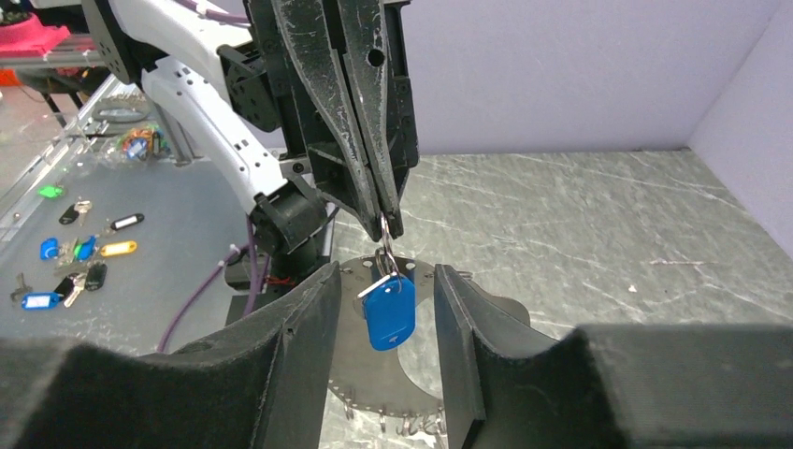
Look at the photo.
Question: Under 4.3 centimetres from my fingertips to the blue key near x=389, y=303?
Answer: Yes

